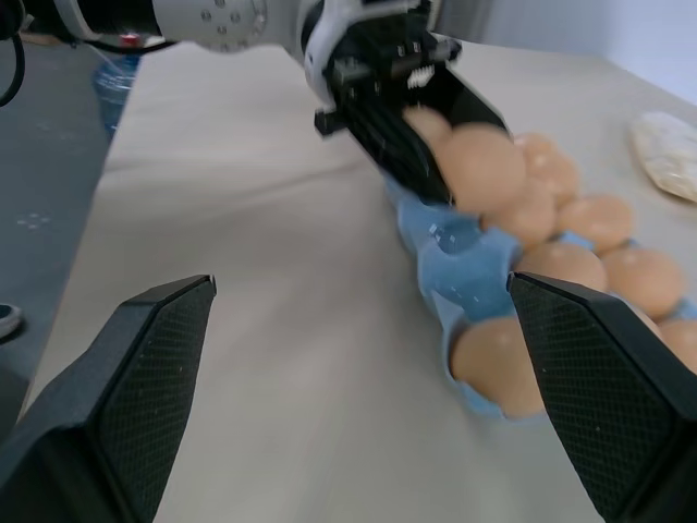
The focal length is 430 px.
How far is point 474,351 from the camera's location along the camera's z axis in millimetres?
174

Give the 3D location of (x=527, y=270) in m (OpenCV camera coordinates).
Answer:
(0.094, 0.006, 0.217)

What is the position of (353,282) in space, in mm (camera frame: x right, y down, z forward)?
(7, 13, 245)

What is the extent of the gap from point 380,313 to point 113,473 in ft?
0.593

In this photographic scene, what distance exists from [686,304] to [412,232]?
0.145m

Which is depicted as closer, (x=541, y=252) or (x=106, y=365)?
(x=106, y=365)

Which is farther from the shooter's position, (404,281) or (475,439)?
(404,281)

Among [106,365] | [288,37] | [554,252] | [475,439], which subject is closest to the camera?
[106,365]

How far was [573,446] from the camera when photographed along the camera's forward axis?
0.078 meters

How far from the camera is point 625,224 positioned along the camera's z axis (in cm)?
25.8

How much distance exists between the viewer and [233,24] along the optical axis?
10.21 inches

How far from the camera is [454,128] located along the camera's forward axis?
0.769 ft

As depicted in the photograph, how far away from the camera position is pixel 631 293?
0.221 metres

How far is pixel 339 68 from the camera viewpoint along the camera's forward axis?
0.713 ft

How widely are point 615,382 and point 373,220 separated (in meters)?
0.235

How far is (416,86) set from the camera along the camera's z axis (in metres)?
0.242

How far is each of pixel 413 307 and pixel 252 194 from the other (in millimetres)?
140

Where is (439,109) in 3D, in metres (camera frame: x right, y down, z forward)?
(0.055, -0.084, 0.241)

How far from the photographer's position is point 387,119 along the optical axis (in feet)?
0.688

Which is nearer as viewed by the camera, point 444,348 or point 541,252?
point 444,348

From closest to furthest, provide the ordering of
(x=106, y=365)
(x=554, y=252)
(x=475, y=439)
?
(x=106, y=365)
(x=475, y=439)
(x=554, y=252)

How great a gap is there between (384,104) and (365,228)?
0.092 metres

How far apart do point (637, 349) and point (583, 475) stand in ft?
0.087
